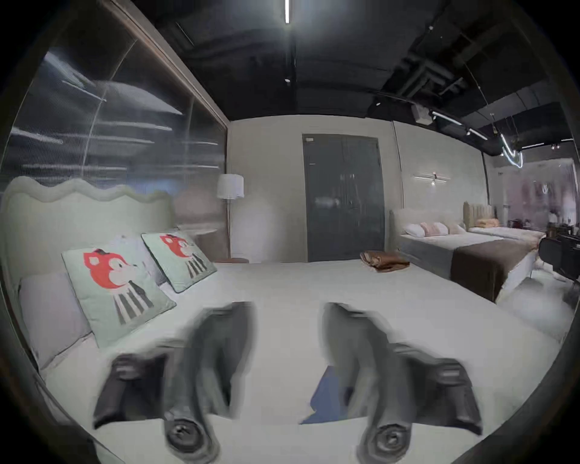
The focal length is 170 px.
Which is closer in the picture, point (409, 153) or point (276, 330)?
point (276, 330)

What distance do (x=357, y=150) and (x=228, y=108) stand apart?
263.7 centimetres

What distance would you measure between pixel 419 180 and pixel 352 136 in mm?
1613

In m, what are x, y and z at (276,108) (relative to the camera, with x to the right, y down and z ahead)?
(-0.255, -2.309, 2.683)

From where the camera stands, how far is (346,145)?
8.990 feet

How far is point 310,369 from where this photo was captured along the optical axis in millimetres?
326

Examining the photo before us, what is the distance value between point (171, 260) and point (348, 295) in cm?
94.2

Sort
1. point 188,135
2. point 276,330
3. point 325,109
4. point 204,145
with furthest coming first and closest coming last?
point 325,109 > point 204,145 > point 188,135 > point 276,330

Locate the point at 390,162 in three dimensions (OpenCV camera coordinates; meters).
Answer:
(1.887, -1.296, 2.733)

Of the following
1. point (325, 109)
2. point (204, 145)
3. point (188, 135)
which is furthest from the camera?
point (325, 109)

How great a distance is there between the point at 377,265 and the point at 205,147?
8.212ft

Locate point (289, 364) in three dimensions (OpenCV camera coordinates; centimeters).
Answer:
(-0.2, 33.4, 35.0)

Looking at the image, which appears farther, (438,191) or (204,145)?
(438,191)

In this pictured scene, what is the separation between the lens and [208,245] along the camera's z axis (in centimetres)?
216.1

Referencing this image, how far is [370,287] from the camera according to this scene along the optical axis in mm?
769

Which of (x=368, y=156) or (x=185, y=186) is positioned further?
(x=368, y=156)

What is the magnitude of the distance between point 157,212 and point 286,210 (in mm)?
2022

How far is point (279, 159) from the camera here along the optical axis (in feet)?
9.167

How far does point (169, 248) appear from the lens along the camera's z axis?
0.841 m

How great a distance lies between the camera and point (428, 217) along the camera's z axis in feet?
8.440

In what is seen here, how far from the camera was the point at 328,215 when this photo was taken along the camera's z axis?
9.431ft

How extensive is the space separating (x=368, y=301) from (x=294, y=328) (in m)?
0.340

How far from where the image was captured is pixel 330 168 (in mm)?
2793
